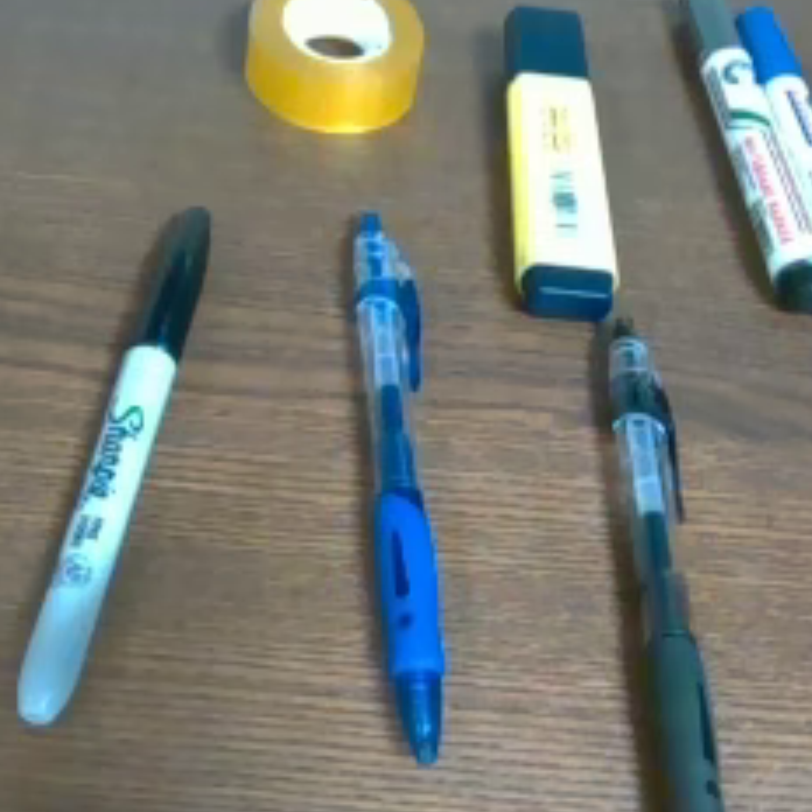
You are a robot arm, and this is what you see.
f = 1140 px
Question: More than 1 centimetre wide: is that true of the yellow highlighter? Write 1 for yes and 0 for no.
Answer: 1

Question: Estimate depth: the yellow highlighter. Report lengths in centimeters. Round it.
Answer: 30 centimetres

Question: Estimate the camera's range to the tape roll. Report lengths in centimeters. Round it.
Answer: 35 centimetres

